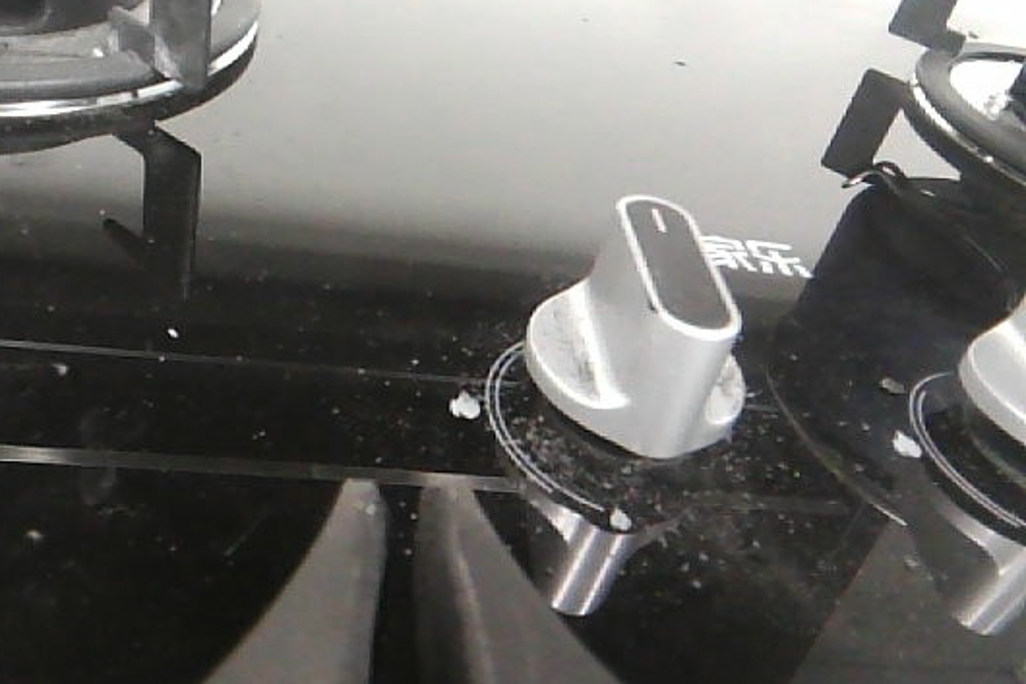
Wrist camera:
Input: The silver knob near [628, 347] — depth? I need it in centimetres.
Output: approx. 17.2 cm
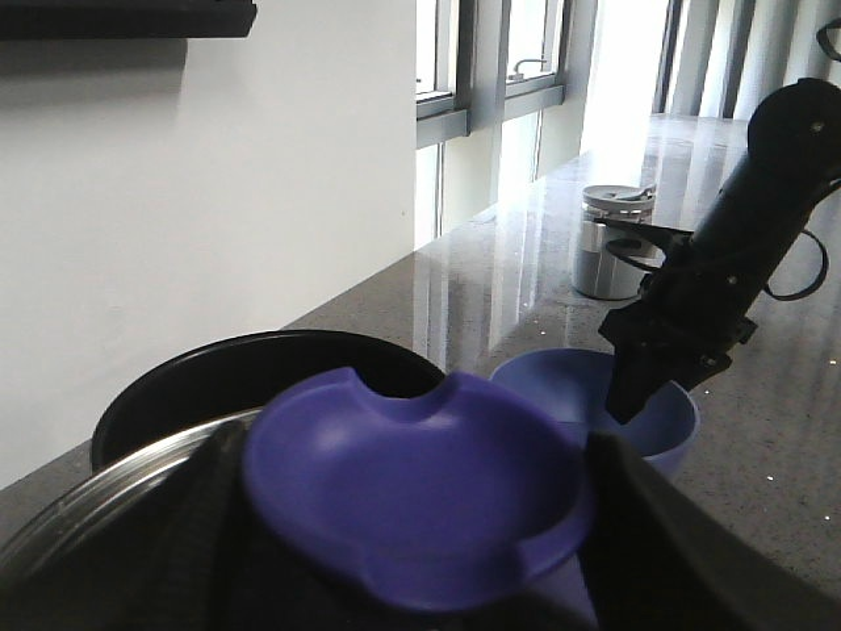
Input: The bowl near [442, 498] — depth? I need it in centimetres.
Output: approx. 10.2 cm
